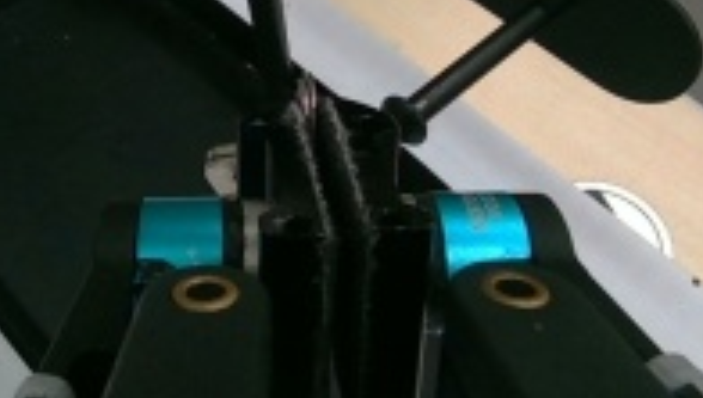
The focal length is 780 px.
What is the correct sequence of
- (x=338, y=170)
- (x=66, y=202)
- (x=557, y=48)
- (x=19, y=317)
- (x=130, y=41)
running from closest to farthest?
(x=338, y=170), (x=557, y=48), (x=19, y=317), (x=66, y=202), (x=130, y=41)

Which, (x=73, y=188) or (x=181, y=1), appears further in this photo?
(x=181, y=1)

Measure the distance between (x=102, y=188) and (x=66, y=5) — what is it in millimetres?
103

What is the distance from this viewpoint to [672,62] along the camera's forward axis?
0.13m

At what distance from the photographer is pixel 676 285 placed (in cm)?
31.6

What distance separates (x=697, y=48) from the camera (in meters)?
0.13

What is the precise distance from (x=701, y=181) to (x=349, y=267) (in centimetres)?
31.2

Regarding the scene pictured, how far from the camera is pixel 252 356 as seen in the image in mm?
63

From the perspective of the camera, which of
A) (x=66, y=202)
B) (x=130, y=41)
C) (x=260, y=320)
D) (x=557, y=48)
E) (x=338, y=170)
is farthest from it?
(x=130, y=41)

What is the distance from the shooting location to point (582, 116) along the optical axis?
1.207ft

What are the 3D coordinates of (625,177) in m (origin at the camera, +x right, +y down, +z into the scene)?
(0.115, -0.010, 0.357)

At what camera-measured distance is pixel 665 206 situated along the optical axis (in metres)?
0.35

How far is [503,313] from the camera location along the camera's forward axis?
0.232 feet

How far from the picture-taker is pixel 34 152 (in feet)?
1.07

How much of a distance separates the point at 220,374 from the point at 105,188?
27.5 cm

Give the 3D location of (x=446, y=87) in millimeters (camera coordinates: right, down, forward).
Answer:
(13, -16, 113)

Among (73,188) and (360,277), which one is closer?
(360,277)

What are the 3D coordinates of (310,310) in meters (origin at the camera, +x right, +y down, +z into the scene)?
(-0.005, 0.011, 0.082)

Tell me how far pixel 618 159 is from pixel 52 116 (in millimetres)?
250

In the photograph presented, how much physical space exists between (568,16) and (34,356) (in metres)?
0.22

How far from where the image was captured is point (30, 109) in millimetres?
333

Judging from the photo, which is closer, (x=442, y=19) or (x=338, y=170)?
(x=338, y=170)

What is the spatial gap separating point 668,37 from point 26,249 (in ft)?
0.84
